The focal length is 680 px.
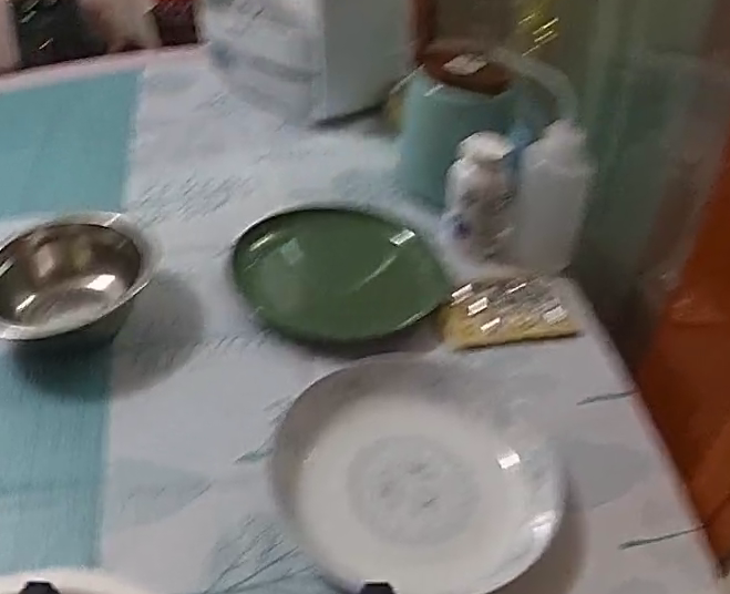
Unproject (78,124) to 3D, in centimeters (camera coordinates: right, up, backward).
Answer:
(-35.2, 23.2, -79.6)

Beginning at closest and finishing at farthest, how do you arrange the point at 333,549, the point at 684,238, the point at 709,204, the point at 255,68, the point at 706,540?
1. the point at 333,549
2. the point at 706,540
3. the point at 709,204
4. the point at 684,238
5. the point at 255,68

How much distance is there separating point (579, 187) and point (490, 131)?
106 millimetres

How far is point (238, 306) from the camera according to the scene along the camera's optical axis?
53.5cm

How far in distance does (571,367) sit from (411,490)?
0.588ft

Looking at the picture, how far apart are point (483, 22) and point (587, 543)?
656mm

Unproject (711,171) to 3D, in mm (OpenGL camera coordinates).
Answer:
(259, 101, -451)

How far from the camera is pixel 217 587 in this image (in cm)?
34.8

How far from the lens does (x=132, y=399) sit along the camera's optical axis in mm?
451

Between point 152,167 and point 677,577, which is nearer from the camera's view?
point 677,577

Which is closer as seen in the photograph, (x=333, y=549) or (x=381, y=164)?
(x=333, y=549)

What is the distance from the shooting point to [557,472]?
0.40 m

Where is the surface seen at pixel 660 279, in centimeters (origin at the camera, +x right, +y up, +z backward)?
(26.5, 2.5, -56.6)

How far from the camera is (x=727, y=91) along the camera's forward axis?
0.41 metres

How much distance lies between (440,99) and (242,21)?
30.9 cm

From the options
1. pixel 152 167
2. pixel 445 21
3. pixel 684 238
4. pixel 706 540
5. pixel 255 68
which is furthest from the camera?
pixel 445 21

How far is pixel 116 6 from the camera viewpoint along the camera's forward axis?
200.1cm

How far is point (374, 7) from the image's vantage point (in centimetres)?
72.5

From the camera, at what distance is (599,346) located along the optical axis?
0.54 m

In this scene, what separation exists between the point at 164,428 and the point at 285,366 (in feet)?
0.33

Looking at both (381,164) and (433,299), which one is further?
(381,164)

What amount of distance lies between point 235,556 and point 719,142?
0.43 m

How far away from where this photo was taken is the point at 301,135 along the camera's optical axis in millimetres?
773
